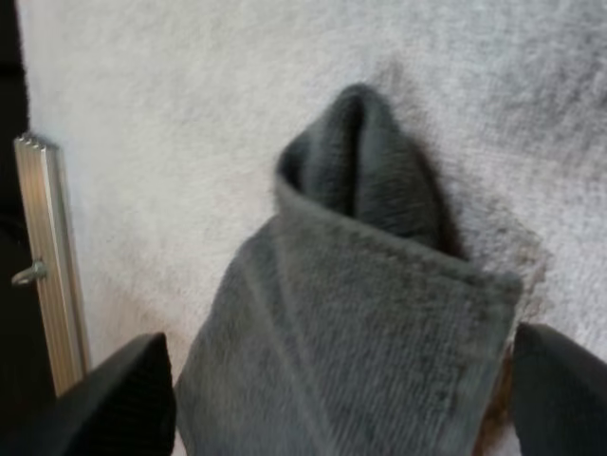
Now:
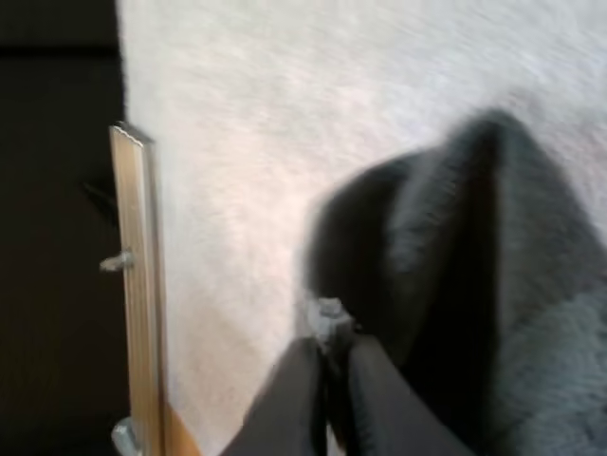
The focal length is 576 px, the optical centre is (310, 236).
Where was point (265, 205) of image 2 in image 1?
[175, 193]
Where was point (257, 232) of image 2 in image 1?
[170, 220]
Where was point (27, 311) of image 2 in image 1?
out of view
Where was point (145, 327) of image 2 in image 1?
[60, 336]
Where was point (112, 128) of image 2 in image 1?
[16, 141]
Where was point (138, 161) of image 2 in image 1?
[44, 169]
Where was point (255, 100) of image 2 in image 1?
[159, 93]
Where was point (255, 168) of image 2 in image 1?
[164, 158]
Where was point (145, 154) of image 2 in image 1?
[51, 161]
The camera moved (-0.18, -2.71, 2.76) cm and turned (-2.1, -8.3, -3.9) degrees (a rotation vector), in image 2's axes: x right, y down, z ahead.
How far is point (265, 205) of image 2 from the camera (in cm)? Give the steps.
Match in image 1: (175, 193)
Lens distortion: small
Without the rotation = (175, 193) rotated by (2.1, 8.3, 3.9) degrees = (264, 167)
Parallax in y = 167 - 205 = -38 px
Pixels from centre = 167 - 236 = -69 px
Depth = (focal length * move down - pixels from centre * move ahead) / parallax = (576 * (-2.71) - (-69) * 2.76) / (-38) = (-1560.96 - (-190.44)) / (-38) = -1370.52 / (-38) = 36.1 cm
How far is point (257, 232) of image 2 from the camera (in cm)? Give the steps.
Match in image 1: (170, 220)
Lens distortion: small
Without the rotation = (170, 220) rotated by (2.1, 8.3, 3.9) degrees = (258, 193)
Parallax in y = 193 - 232 = -39 px
Pixels from centre = 193 - 236 = -43 px
Depth = (focal length * move down - pixels from centre * move ahead) / parallax = (576 * (-2.71) - (-43) * 2.76) / (-39) = (-1560.96 - (-118.68)) / (-39) = -1442.28 / (-39) = 37.0 cm
